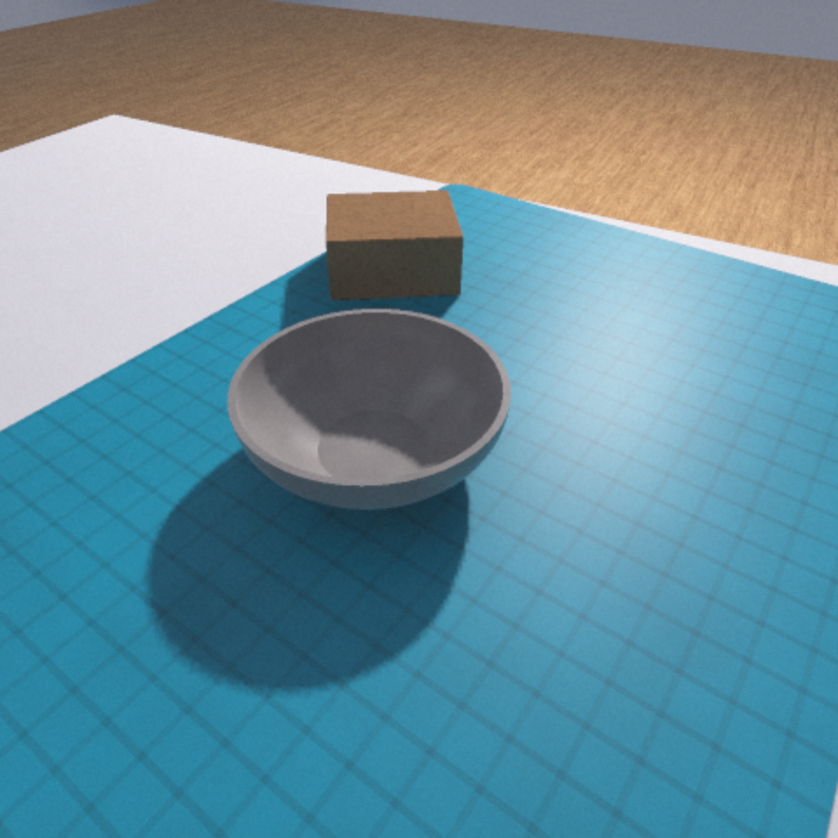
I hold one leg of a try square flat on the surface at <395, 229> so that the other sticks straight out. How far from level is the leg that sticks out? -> 90 deg
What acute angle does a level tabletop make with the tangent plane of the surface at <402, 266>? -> 90 deg
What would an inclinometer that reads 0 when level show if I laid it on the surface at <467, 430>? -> 39 deg
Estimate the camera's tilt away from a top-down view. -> 49 deg
